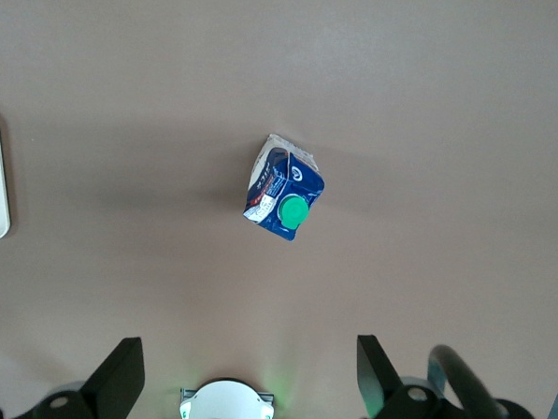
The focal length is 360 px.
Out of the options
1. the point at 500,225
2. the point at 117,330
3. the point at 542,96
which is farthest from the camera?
the point at 117,330

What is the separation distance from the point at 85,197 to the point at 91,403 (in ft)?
1.795

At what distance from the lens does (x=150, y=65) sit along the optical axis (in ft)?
1.720

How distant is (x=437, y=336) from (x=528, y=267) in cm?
20.5

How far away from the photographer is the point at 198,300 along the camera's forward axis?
2.148 feet

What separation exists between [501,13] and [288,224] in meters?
0.444

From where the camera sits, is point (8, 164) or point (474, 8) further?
point (8, 164)

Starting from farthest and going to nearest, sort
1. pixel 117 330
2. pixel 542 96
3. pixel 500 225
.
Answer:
1. pixel 117 330
2. pixel 500 225
3. pixel 542 96

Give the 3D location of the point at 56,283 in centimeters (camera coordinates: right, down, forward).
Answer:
(-39.7, 13.3, 63.5)

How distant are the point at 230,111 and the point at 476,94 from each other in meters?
0.375

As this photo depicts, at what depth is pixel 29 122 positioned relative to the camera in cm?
54.4

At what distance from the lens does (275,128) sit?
0.560 m

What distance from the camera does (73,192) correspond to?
582 mm

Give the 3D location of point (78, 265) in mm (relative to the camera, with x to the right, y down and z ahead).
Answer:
(-350, 98, 625)

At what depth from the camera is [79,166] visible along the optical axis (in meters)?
0.569

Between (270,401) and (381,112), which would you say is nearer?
(381,112)

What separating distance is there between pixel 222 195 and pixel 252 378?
0.383 m

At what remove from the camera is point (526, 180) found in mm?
597

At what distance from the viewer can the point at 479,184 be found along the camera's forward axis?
23.51 inches

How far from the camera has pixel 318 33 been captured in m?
0.517

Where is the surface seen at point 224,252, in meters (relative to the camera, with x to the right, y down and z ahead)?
(-0.094, 0.074, 0.625)

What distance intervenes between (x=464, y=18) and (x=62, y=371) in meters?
0.929
